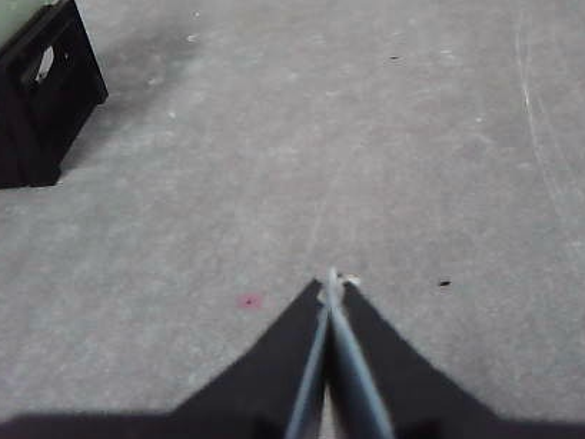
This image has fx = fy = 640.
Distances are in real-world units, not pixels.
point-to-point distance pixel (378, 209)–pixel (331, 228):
0.028 metres.
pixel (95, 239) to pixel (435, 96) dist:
0.230 metres.
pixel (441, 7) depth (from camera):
0.538 metres.
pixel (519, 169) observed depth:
0.343 metres.
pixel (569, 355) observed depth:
0.248 metres.
